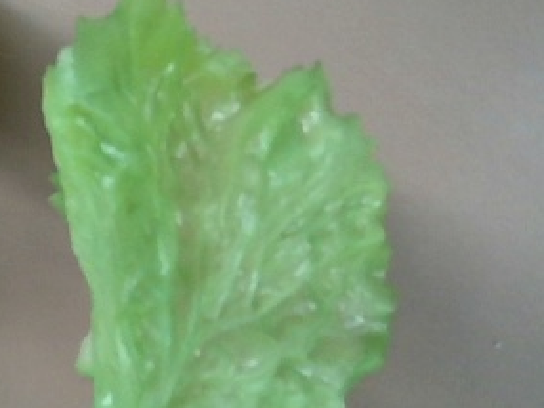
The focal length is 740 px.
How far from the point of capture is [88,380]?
10.07 inches

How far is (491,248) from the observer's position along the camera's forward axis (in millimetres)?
253

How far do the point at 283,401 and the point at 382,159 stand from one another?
4.67 inches

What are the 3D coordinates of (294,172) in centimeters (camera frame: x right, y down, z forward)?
(0.4, -0.6, 14.3)

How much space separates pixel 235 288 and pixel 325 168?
0.029 meters

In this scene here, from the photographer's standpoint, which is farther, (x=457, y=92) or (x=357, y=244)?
(x=457, y=92)

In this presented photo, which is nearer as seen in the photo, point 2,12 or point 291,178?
point 291,178

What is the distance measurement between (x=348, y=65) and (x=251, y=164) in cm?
11.0

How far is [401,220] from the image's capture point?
0.250 meters

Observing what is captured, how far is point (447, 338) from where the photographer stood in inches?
10.14

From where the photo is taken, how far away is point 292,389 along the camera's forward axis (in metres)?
0.146

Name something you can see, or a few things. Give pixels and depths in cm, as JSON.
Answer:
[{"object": "leaf", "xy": [218, 258], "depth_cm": 14.0}]

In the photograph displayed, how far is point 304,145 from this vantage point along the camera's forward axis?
144 mm

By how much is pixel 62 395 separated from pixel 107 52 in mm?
162

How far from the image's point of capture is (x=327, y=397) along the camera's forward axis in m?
0.148

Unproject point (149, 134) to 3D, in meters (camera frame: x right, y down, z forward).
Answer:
(-0.023, -0.013, 0.135)

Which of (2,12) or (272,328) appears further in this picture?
(2,12)

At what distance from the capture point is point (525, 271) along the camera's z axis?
0.255m
